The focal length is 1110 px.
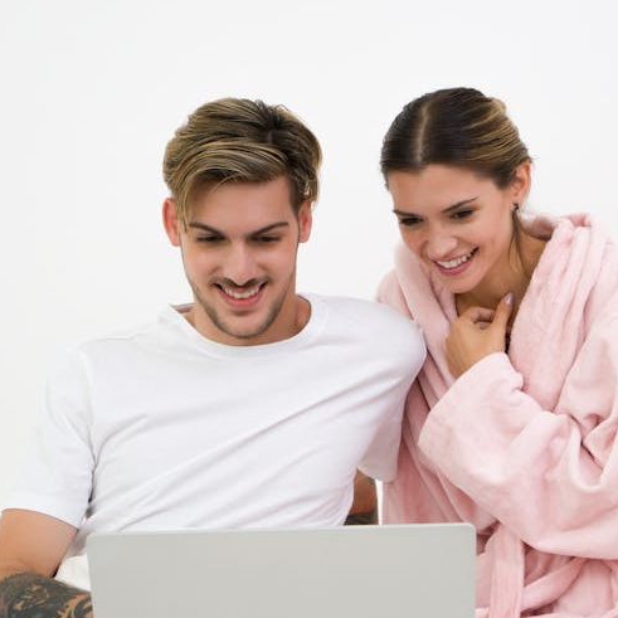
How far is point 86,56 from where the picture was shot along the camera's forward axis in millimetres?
3130

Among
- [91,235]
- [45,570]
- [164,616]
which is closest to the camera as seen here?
[164,616]

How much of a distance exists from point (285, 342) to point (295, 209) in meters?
0.22

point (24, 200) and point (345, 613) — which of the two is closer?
point (345, 613)

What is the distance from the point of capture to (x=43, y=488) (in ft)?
5.57

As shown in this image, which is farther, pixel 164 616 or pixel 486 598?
pixel 486 598

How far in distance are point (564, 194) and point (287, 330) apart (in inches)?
52.7

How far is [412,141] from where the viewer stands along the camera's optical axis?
5.91 feet

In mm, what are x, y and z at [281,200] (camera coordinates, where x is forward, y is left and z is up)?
(1751, 43, 170)

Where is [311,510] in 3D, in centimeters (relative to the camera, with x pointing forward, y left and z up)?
(177, 0, -32)

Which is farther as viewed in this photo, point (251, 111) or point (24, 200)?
point (24, 200)

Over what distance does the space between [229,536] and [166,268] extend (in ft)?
6.45

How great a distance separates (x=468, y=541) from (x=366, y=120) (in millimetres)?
1960

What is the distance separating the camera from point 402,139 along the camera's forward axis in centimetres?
182

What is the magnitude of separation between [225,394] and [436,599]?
69 cm

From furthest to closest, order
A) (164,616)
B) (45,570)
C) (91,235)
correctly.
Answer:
(91,235) → (45,570) → (164,616)

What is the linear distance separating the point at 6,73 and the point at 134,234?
1.94 ft

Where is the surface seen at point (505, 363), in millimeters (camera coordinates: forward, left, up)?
(1789, -317, -87)

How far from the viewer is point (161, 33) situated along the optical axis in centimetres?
309

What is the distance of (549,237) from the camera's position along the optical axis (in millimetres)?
1959

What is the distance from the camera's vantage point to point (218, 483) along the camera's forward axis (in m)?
1.74

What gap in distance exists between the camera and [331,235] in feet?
9.83

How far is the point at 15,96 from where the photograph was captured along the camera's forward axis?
10.3 ft
